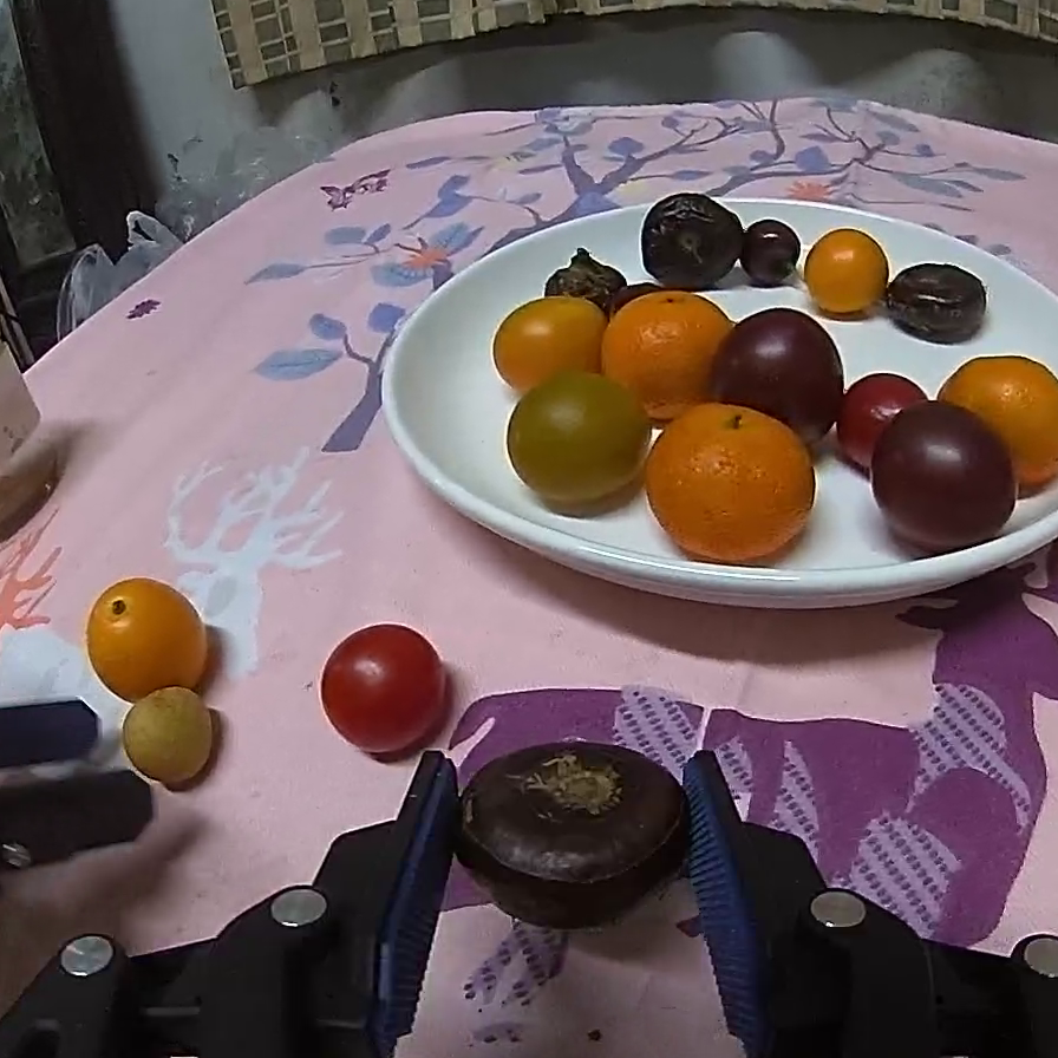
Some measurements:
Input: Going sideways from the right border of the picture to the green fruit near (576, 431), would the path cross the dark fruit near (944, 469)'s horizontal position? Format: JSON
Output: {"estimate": "yes"}
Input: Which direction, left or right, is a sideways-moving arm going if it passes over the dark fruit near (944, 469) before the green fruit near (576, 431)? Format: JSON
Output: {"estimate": "left"}
